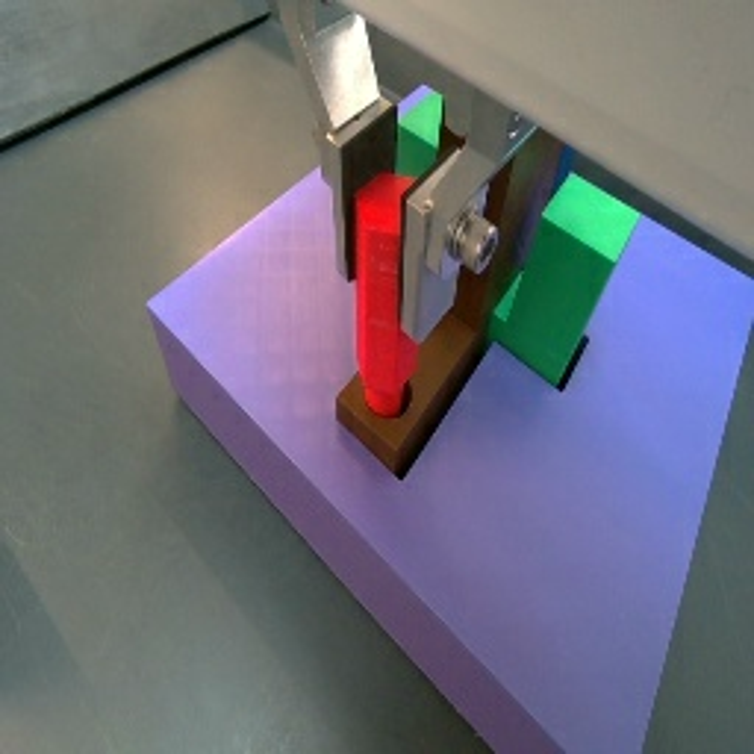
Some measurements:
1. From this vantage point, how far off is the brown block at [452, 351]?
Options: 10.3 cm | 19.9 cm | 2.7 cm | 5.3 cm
19.9 cm
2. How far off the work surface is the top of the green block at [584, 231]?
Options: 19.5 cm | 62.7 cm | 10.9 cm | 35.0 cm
10.9 cm
